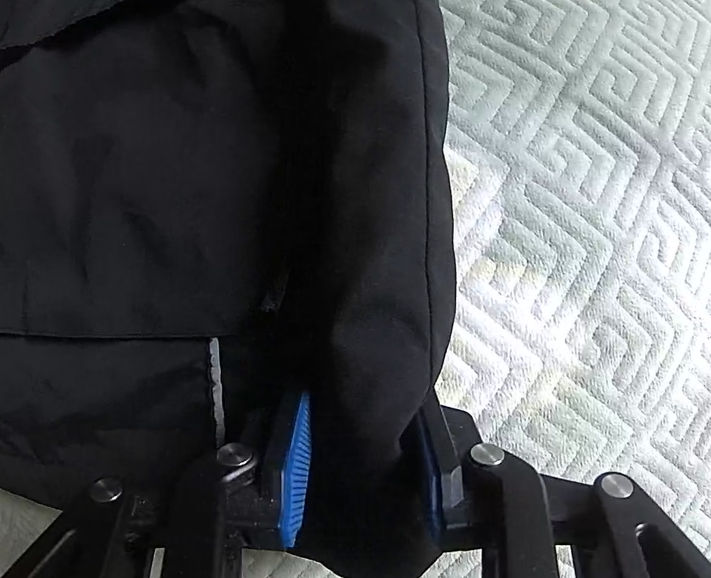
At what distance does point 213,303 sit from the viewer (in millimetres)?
184

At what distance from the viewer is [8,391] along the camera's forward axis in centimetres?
18.9

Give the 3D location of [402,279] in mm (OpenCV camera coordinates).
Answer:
(14, -3, 125)

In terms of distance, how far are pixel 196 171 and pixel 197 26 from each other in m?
0.09

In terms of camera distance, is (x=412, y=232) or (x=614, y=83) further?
(x=614, y=83)

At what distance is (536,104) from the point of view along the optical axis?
0.21 metres

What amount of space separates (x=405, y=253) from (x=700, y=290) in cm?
19.4

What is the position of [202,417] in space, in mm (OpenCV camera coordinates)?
(-70, 60, 183)

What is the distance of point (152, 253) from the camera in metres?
0.19

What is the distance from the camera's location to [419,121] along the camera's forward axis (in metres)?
0.13

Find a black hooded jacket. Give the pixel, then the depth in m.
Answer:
(115, 161), 0.193 m

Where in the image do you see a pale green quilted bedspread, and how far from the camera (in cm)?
(642,220), 19.7 cm

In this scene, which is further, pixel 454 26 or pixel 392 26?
pixel 454 26

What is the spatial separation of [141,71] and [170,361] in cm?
15.8

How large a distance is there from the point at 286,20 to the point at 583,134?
0.17m

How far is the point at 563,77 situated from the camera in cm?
20.5

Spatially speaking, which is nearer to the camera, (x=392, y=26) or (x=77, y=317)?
(x=392, y=26)

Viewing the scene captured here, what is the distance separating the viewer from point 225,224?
18.4 centimetres

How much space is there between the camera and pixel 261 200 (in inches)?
7.22
